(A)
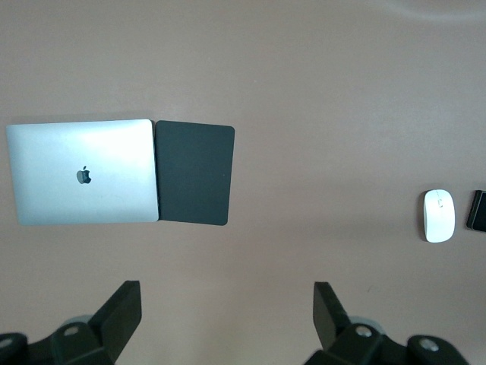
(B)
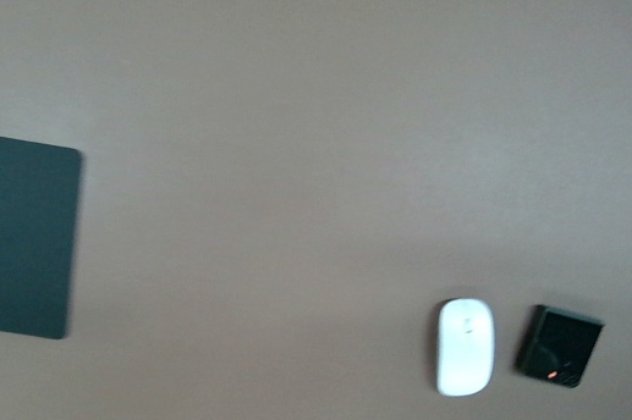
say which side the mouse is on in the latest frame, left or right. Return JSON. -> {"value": "right"}
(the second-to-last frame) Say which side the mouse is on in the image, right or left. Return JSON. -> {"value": "right"}
